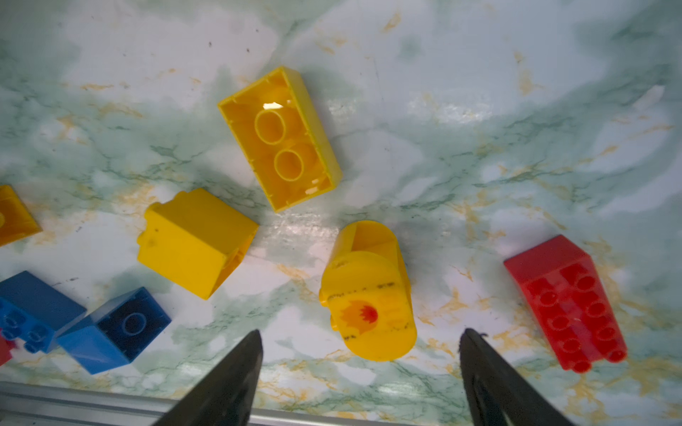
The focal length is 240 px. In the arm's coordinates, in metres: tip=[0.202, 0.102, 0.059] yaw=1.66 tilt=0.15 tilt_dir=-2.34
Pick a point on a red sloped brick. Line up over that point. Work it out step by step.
Red sloped brick: pixel (568, 302)
Going straight down, the gripper lands at: (359, 305)
Gap right in the image: about 0.102 m
Gap up in the image: about -0.002 m
Image right, in the arm's axes = (cos(yaw), sin(yaw)) = (cos(1.66), sin(1.66)) = (-0.089, 0.996)
Image up, in the arm's axes = (-sin(yaw), cos(yaw)) = (-0.996, -0.089)
Move = gap right * image right + gap up * image up = 0.102 * (-0.089, 0.996) + (-0.002) * (-0.996, -0.089) = (-0.007, 0.102) m
Target = tip + move = (0.202, 0.102) + (-0.007, 0.102) = (0.195, 0.204) m
Distance to move = sqrt((-0.007)^2 + 0.102^2) = 0.102 m
Already lined up (within 0.02 m)? 0.102 >= 0.02, so no
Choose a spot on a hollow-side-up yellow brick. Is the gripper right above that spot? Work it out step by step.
Hollow-side-up yellow brick: pixel (281, 136)
Going straight down, the gripper lands at: (359, 305)
Gap right in the image: about -0.035 m
Gap up in the image: about 0.072 m
Image right, in the arm's axes = (cos(yaw), sin(yaw)) = (cos(1.66), sin(1.66)) = (-0.089, 0.996)
Image up, in the arm's axes = (-sin(yaw), cos(yaw)) = (-0.996, -0.089)
Move = gap right * image right + gap up * image up = -0.035 * (-0.089, 0.996) + 0.072 * (-0.996, -0.089) = (-0.069, -0.041) m
Target = tip + move = (0.202, 0.102) + (-0.069, -0.041) = (0.133, 0.061) m
Distance to move = sqrt((-0.069)^2 + (-0.041)^2) = 0.080 m
Lined up (within 0.02 m)? 0.080 >= 0.02, so no
